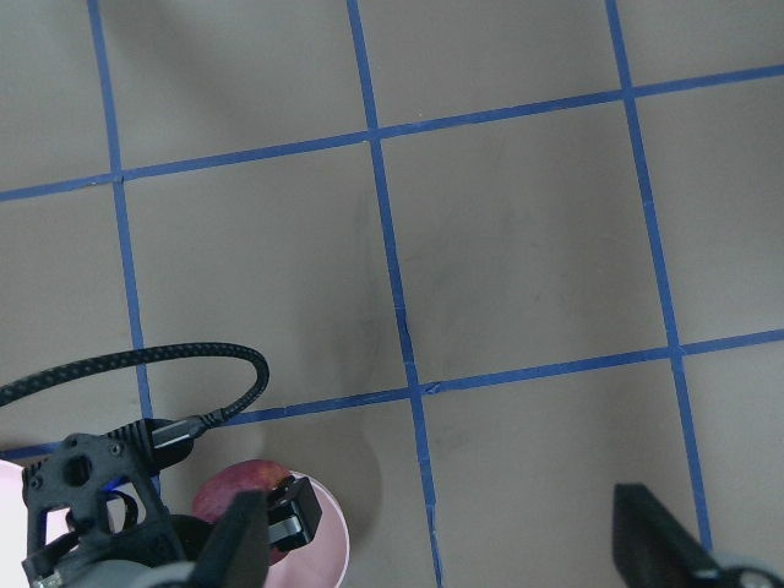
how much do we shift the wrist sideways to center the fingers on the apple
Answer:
Left: 0.110 m.
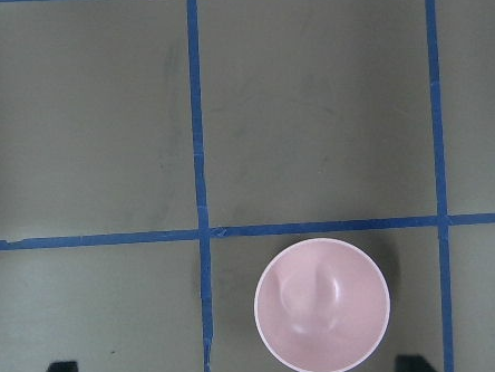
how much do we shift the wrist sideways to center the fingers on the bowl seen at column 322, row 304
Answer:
Right: 0.110 m.
